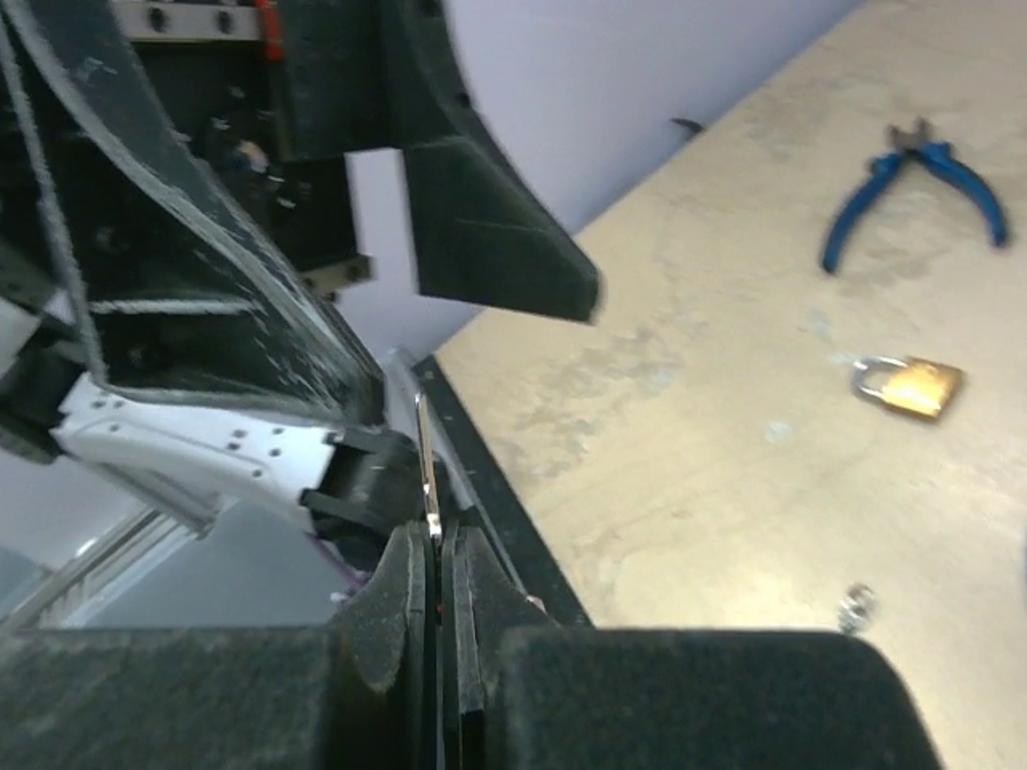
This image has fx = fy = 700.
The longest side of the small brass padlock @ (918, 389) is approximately 6.1 cm.
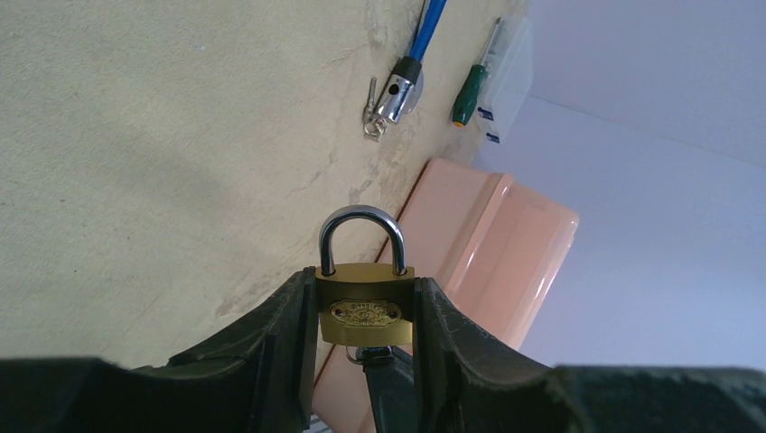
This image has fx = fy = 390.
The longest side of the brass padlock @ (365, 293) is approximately 4.7 cm.
